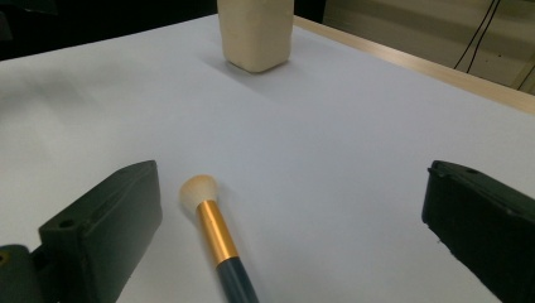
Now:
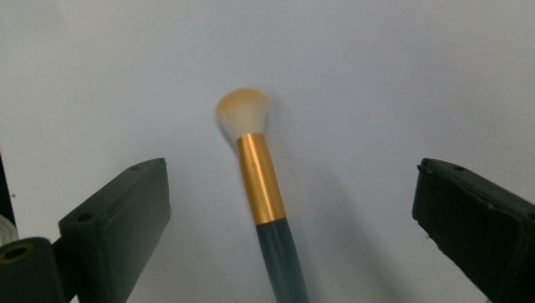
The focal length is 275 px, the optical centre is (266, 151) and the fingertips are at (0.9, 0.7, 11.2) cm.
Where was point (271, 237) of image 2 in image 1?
[228, 273]
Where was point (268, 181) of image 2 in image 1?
[222, 231]
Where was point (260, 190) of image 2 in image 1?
[216, 238]
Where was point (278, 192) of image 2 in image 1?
[231, 238]
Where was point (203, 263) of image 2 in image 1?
out of view
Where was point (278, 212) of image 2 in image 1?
[233, 253]
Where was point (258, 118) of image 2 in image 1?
[212, 190]
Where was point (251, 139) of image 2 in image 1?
[207, 204]
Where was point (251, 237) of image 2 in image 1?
[211, 284]
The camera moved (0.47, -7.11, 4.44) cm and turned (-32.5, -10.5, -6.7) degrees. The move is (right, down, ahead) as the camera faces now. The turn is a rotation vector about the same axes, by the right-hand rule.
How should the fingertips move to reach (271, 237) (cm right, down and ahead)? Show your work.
Same point in image 1: (228, 273)
Lens distortion: small
Without the rotation = (228, 273) rotated by (32.5, 10.5, 6.7) degrees = (277, 107)
Disparity in y = 107 − 237 = -130 px
Pixels from centre = 107 − 151 = -44 px
Depth = (focal length × move down − pixels from centre × move ahead) / disparity = (275 × (-7.11) − (-44) × 4.44) / (-130) = (-1955.25 − (-195.36)) / (-130) = -1759.89 / (-130) = 13.5 cm
Right of the camera = (x − centre x) × depth / focal length = (271 − 266) × 13.5 / 275 = 0.2 cm
Down from the camera = (y − centre y) × depth / focal length = (237 − 151) × 13.5 / 275 = 4.2 cm
Offset = (right, down, depth) − fingertips = (0.2, 4.2, 13.5) − (0.9, 0.7, 11.2) = (-0.7, 3.5, 2.3) cm
Between the fingers? no
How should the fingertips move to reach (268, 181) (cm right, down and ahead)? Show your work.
Same point in image 1: (222, 231)
Lens distortion: small
Without the rotation = (222, 231) rotated by (32.5, 10.5, 6.7) degrees = (274, 68)
Disparity in y = 68 − 181 = -113 px
Pixels from centre = 68 − 151 = -83 px
Depth = (focal length × move down − pixels from centre × move ahead) / disparity = (275 × (-7.11) − (-83) × 4.44) / (-113) = (-1955.25 − (-368.52)) / (-113) = -1586.73 / (-113) = 14.0 cm
Right of the camera = (x − centre x) × depth / focal length = (268 − 266) × 14.0 / 275 = 0.1 cm
Down from the camera = (y − centre y) × depth / focal length = (181 − 151) × 14.0 / 275 = 1.5 cm
Offset = (right, down, depth) − fingertips = (0.1, 1.5, 14.0) − (0.9, 0.7, 11.2) = (-0.8, 0.8, 2.8) cm
Between the fingers? no
